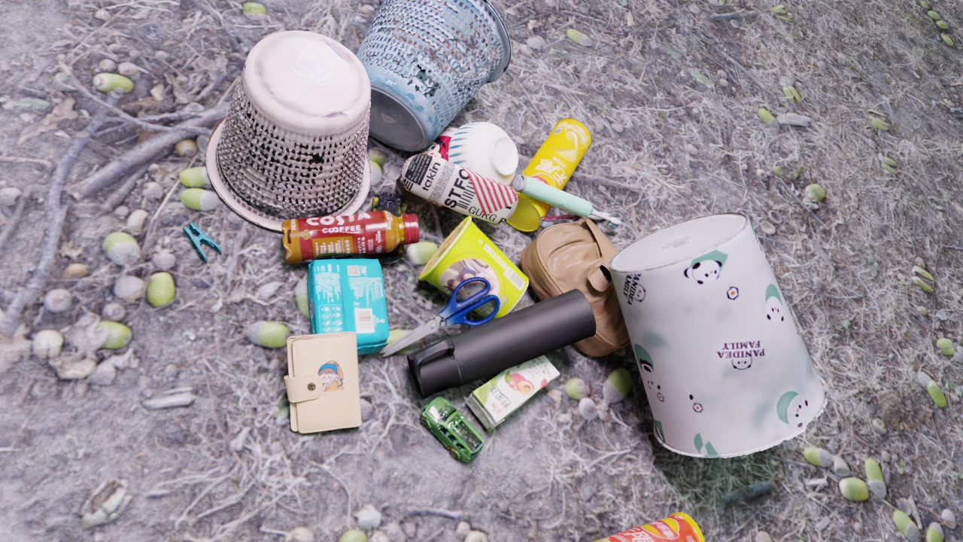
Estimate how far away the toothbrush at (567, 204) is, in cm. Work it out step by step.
Opposite edges: (513, 179), (619, 225)
Physical size across the view ~ 17.4 cm
Size in pixels = sqrt((619 - 513)**2 + (225 - 179)**2) = 116 px
Focal length ~ 690 px
Distance = focal length * physical size / size in pixels = 690 * 17.4 / 116 = 103.5 cm
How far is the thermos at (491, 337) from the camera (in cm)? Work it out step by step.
Opposite edges: (413, 380), (592, 308)
Physical size across the view ~ 24.7 cm
Size in pixels = sqrt((592 - 413)**2 + (380 - 308)**2) = 193 px
Distance = focal length * physical size / size in pixels = 690 * 24.7 / 193 = 88.3 cm
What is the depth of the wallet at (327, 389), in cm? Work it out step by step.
Opposite edges: (322, 333), (322, 432)
Physical size across the view ~ 11.7 cm
Size in pixels = 432 - 333 = 99 px
Distance = focal length * physical size / size in pixels = 690 * 11.7 / 99 = 81.5 cm
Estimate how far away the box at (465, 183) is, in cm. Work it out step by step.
Opposite edges: (403, 166), (513, 212)
Physical size across the view ~ 16.9 cm
Size in pixels = sqrt((513 - 403)**2 + (212 - 166)**2) = 119 px
Distance = focal length * physical size / size in pixels = 690 * 16.9 / 119 = 98.0 cm
